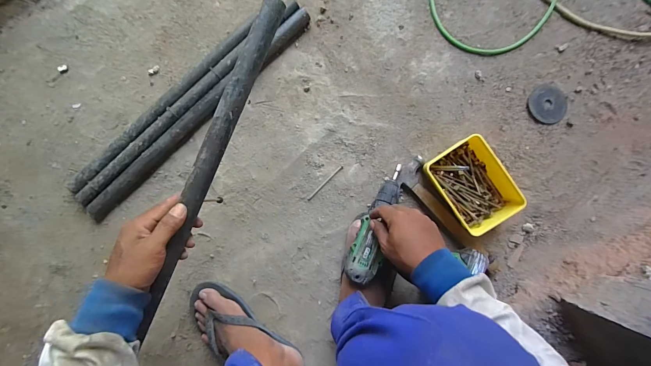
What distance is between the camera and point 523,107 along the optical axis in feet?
2.020

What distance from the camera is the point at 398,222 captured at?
1.497 feet

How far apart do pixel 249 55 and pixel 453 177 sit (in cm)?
40.9

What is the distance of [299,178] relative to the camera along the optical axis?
0.640m

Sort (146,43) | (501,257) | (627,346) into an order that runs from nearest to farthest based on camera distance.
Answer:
(627,346) → (501,257) → (146,43)

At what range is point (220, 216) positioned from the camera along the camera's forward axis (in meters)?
0.637

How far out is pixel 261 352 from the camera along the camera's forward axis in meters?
0.540

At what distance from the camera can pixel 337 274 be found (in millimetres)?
622

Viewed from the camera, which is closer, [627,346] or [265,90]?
[627,346]

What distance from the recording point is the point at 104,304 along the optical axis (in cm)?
33.1

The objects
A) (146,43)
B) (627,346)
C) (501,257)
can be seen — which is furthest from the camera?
(146,43)

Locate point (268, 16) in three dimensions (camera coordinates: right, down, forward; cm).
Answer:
(-7.2, -21.0, 39.3)

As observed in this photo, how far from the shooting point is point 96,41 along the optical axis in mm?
677

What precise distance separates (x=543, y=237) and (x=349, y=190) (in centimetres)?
38.5

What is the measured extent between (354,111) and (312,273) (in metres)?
0.342

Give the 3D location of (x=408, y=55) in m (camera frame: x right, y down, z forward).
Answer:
(0.171, -0.262, 0.640)

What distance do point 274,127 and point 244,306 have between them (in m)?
0.366

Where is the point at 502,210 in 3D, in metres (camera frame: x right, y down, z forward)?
(0.326, 0.051, 0.574)

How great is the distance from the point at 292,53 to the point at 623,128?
0.672 meters

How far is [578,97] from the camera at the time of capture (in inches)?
24.07

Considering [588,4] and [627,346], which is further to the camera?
[588,4]

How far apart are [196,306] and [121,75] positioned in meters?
0.513
